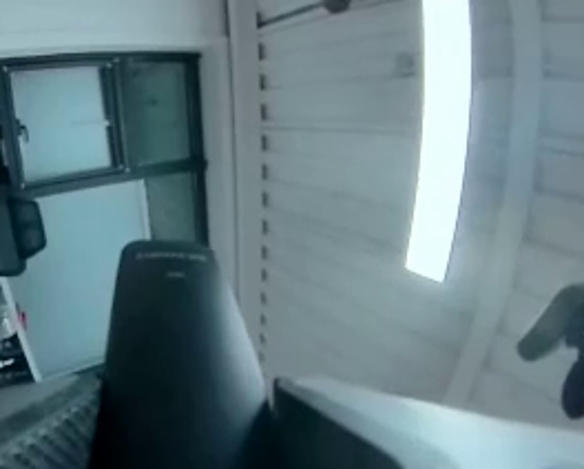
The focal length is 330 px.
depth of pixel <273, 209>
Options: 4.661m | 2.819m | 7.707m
2.819m
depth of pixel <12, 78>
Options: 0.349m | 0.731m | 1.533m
1.533m
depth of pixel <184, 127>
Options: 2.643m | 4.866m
2.643m
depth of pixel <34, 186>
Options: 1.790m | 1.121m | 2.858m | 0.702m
1.790m
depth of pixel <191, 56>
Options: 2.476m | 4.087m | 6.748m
2.476m
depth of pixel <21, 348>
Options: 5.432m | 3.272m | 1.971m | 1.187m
1.971m
